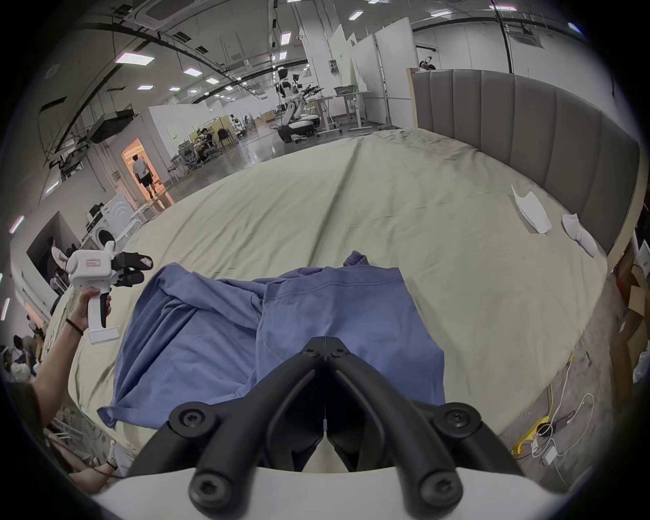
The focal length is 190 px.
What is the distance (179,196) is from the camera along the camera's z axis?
3277 millimetres

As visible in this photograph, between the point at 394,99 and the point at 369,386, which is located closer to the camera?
the point at 369,386

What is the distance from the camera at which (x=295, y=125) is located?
3.15 meters

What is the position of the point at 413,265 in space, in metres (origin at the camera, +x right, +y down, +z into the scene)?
(0.130, 0.007, 0.264)

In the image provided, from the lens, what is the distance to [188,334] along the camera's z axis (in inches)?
9.70

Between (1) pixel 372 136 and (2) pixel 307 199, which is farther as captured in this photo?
(1) pixel 372 136

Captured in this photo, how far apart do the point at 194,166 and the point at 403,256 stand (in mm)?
6981

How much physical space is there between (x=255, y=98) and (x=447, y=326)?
772.2cm

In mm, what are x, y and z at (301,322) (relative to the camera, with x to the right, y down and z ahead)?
(-24, 65, 193)

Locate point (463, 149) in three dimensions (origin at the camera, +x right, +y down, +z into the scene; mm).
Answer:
(534, -425, 532)

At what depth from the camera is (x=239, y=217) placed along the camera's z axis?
489mm

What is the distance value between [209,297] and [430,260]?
0.34 meters

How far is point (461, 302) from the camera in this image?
0.673ft

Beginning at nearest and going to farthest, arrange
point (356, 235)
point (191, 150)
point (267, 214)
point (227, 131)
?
point (356, 235) → point (267, 214) → point (191, 150) → point (227, 131)

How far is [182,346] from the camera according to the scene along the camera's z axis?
0.23 meters

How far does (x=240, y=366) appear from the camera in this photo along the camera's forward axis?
198 millimetres

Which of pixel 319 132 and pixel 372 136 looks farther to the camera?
pixel 319 132

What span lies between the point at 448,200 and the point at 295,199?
0.37 m

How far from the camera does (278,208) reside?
46.8cm

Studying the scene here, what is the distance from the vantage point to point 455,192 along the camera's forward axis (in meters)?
0.37

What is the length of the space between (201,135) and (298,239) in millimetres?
7287

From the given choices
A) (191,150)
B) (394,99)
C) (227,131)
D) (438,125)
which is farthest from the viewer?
(227,131)

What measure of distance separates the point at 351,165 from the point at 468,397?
25.07 inches
